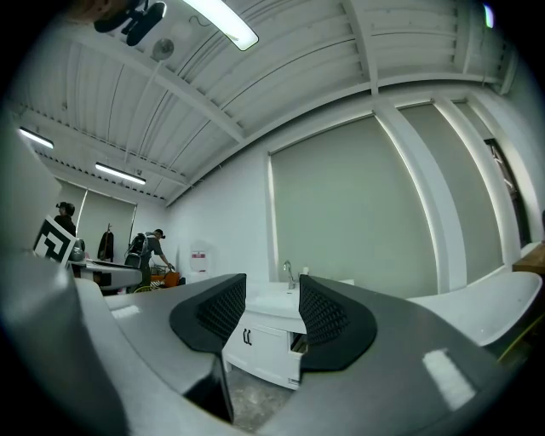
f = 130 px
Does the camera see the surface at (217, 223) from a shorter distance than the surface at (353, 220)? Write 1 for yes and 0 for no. 0
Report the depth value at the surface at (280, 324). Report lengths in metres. 0.57m
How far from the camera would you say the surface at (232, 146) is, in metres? 1.91m
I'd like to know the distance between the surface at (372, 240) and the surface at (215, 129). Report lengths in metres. 2.38m
